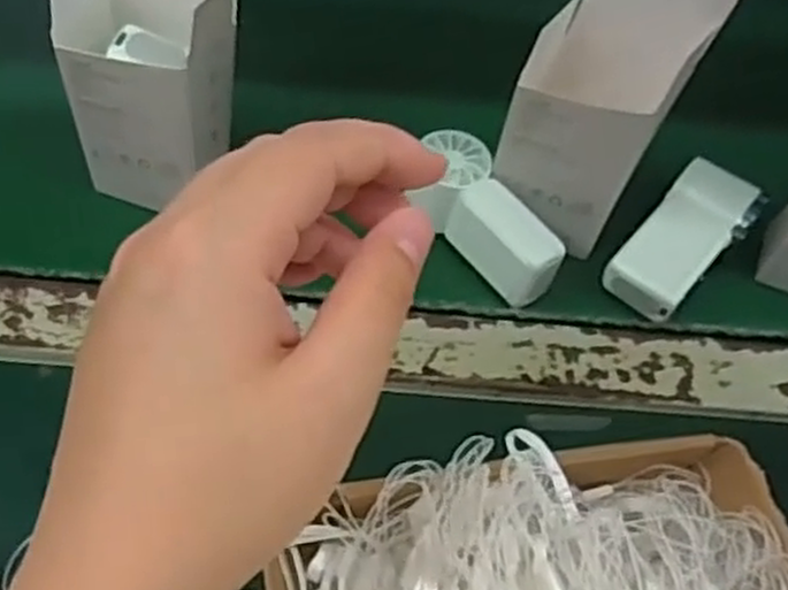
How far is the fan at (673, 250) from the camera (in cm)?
46.7
